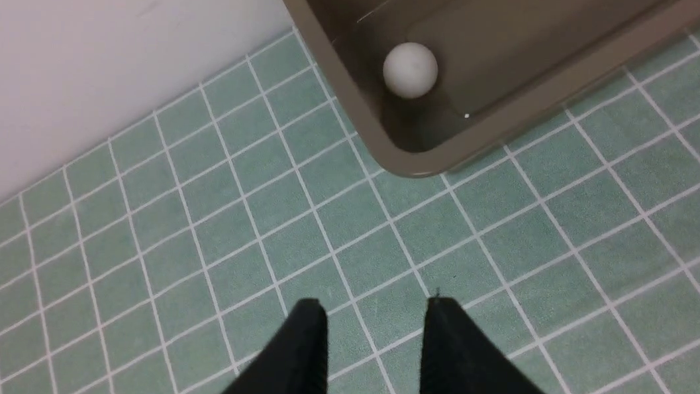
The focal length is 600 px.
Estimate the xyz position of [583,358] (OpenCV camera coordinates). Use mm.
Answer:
(139, 96, 355)

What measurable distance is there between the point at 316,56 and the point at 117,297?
0.818 feet

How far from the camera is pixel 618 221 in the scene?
37.7cm

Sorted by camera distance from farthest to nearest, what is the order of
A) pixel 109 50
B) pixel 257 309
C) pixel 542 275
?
pixel 109 50 > pixel 257 309 > pixel 542 275

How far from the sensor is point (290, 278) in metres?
0.435

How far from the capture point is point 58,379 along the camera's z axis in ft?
1.526

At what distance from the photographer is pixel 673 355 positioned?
0.341 metres

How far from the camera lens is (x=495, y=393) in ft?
0.266

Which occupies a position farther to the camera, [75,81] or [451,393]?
[75,81]

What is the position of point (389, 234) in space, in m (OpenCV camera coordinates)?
(0.028, 0.027, 0.423)

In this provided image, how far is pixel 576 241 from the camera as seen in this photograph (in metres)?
0.380

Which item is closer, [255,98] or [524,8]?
[524,8]

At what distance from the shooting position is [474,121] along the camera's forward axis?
432mm

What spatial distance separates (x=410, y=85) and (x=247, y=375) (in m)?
0.375

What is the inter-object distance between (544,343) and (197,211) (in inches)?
11.00

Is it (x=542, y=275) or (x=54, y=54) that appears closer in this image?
(x=542, y=275)

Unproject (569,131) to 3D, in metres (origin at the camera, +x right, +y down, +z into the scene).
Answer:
(0.150, -0.045, 0.408)

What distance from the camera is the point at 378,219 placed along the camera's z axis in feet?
1.409

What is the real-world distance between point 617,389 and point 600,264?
0.241 feet

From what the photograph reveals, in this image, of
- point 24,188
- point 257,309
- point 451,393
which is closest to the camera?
point 451,393

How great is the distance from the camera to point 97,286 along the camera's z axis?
0.486 metres

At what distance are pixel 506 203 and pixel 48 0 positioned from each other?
0.343 m

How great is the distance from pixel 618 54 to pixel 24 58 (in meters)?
0.405
